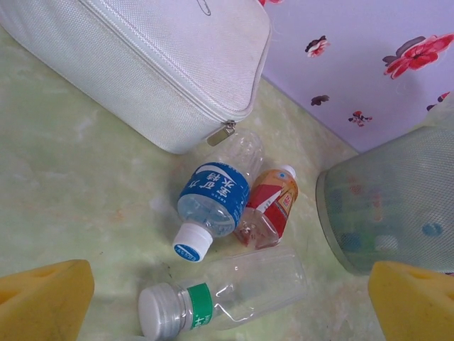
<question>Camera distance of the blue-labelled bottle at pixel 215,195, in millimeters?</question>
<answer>250</answer>
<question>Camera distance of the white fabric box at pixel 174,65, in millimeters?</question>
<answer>226</answer>
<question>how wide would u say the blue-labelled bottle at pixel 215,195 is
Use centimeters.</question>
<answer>6.0</answer>
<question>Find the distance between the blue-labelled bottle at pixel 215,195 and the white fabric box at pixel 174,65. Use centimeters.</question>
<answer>11.4</answer>
